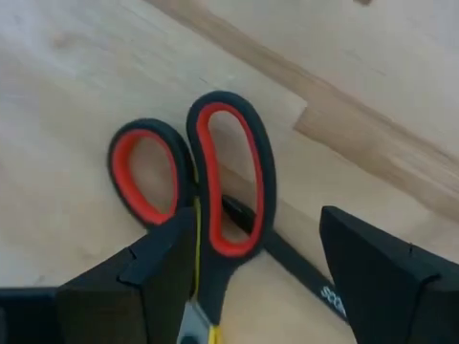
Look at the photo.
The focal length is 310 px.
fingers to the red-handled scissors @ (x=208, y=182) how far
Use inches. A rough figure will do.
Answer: 1
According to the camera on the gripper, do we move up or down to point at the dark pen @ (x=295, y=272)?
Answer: down
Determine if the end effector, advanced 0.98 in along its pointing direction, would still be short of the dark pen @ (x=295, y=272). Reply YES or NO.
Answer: NO
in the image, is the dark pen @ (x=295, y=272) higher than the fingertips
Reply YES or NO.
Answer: NO
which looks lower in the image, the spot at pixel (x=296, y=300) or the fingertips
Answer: the spot at pixel (x=296, y=300)
